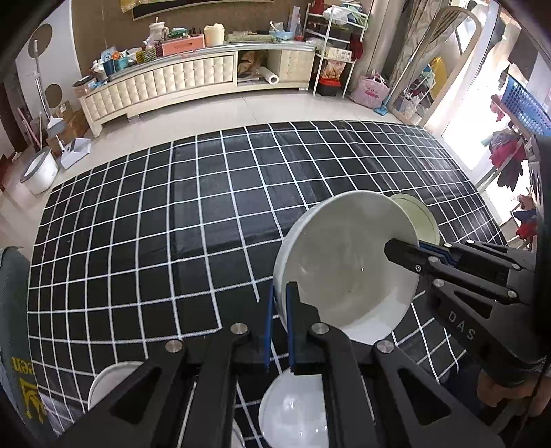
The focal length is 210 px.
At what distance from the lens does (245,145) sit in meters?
0.347

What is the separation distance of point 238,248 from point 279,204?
0.086 m

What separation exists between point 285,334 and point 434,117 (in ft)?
6.064

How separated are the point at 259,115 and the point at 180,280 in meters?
1.161

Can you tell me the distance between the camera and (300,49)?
1.045 m

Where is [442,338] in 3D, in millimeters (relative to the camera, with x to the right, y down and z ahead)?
(239, 157, 209)

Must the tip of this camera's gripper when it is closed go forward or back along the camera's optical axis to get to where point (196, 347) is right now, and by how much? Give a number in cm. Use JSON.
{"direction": "back", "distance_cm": 6.3}

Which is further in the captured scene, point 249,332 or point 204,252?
point 204,252

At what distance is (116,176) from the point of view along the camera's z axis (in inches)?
11.38

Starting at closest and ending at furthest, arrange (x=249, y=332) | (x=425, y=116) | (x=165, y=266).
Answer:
(x=249, y=332) < (x=165, y=266) < (x=425, y=116)

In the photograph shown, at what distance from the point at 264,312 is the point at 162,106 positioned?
1515 millimetres

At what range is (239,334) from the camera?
7.2 cm

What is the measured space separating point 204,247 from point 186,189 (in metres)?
0.102

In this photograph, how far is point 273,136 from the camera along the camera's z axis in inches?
14.49

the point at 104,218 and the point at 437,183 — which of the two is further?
the point at 437,183

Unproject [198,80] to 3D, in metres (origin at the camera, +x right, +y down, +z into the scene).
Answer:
(-0.514, -0.966, 1.024)

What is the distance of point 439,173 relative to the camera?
39.9 centimetres

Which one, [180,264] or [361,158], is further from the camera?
[361,158]

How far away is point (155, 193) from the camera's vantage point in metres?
0.278

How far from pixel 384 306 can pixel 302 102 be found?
1482mm

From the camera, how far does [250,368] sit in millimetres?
63

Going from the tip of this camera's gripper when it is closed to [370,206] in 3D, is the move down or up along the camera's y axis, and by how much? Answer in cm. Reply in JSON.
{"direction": "up", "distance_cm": 5.2}

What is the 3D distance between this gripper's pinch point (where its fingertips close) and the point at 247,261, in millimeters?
120

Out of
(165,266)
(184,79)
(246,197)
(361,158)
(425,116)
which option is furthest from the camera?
(425,116)

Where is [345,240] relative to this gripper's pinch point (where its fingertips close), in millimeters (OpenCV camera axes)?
(50, -28, 21)

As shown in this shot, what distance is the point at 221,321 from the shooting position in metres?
0.207

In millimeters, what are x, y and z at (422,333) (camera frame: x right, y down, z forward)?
(196, 139, 214)
